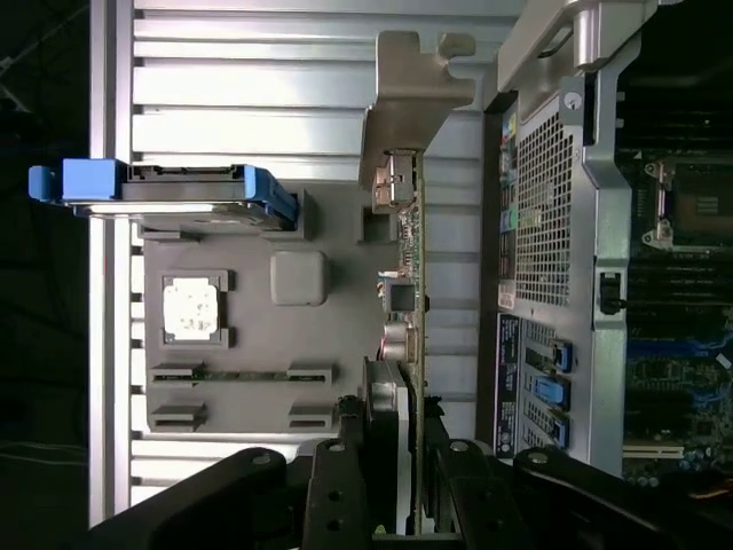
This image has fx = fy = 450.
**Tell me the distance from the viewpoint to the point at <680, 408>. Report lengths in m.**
0.36 metres.

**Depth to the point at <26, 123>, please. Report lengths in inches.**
47 inches.

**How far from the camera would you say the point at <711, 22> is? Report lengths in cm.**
26 centimetres.

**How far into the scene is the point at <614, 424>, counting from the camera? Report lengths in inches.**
8 inches.

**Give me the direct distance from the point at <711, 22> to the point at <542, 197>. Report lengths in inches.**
5 inches.

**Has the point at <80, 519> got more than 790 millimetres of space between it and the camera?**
Yep.

